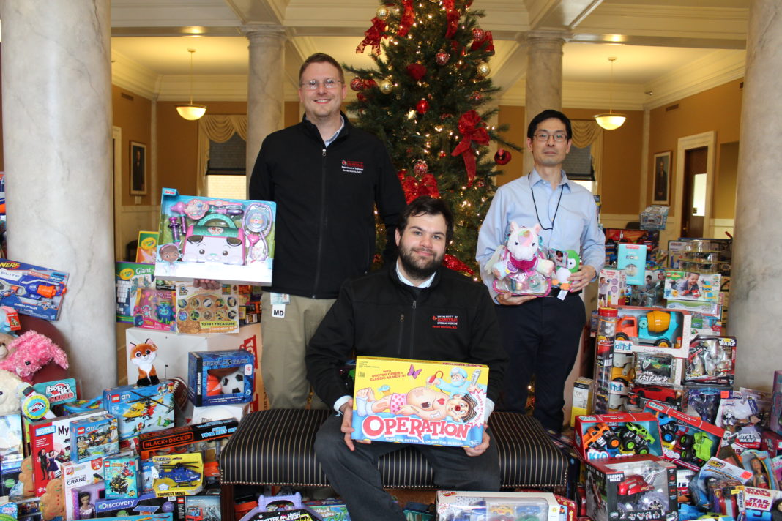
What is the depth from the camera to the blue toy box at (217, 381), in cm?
312.3
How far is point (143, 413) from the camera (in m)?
2.801
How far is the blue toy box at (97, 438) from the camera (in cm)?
252.7
